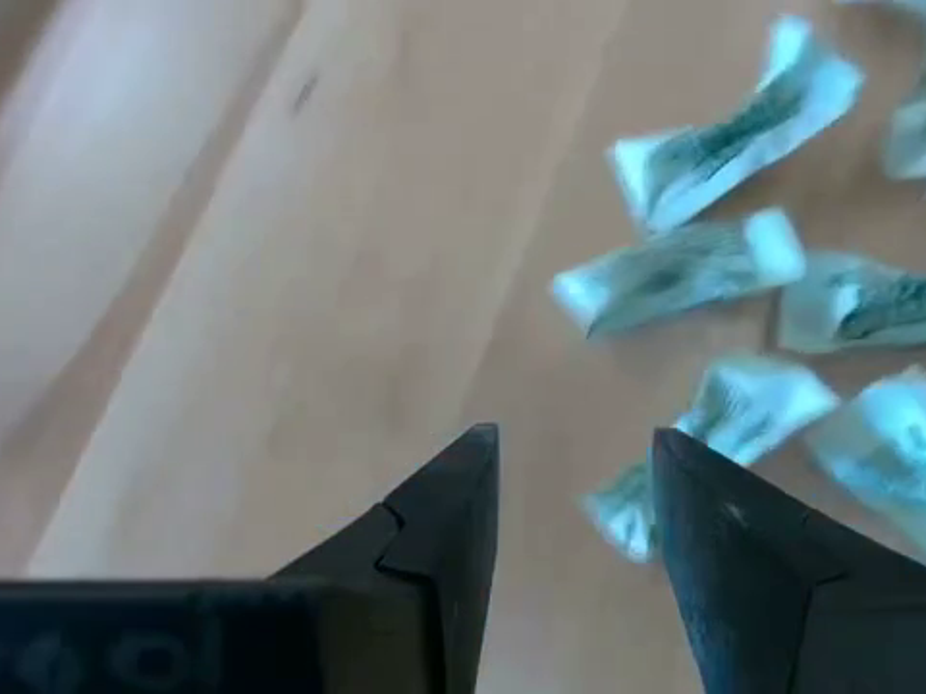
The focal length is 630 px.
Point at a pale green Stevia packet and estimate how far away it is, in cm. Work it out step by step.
Location: (718, 261)
Opposite edges: (668, 236), (687, 306)
Apparent size = √((687 - 668)² + (306 - 236)²) = 73 px
Physical size ≈ 1.8 cm
Distance = focal length × physical size / apparent size = 630 × 1.8 / 73 = 15.5 cm
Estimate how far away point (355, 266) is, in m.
0.166
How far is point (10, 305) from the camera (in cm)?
16.8
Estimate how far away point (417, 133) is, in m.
0.173
